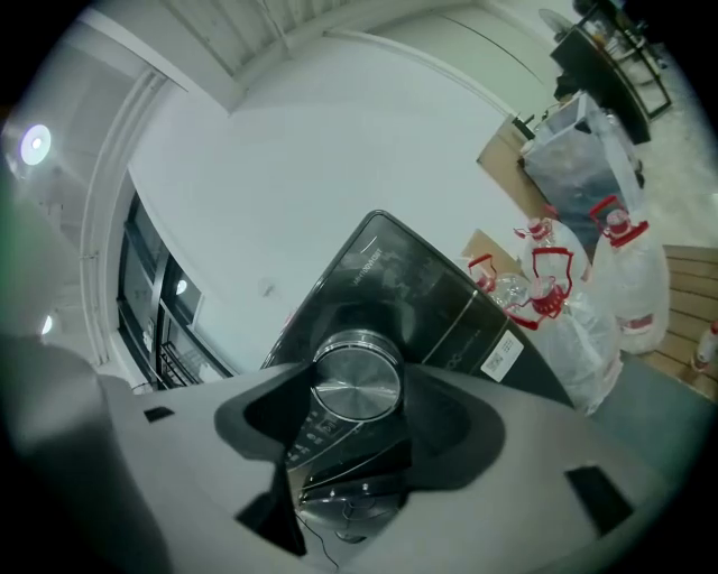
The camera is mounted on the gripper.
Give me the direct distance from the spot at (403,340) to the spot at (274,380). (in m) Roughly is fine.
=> ~0.09 m.
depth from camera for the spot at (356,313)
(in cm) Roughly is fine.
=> ~11 cm.
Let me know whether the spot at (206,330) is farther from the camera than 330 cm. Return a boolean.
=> False
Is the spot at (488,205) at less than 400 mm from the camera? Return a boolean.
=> False
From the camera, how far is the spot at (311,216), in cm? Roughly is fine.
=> ~84 cm.
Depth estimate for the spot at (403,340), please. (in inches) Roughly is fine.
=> ~5 in.
